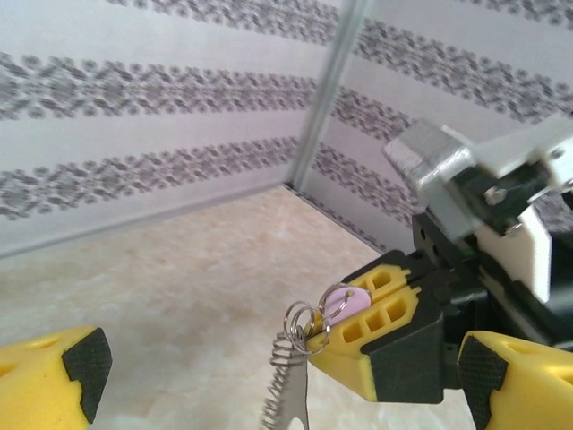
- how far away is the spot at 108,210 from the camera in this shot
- About 54.4 cm from the camera.
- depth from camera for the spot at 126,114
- Close to 48.4 cm.
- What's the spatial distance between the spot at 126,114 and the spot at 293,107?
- My estimate is 36.6 cm.
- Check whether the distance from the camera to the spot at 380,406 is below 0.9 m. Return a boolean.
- True
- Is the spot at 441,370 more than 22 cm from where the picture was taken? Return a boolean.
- False
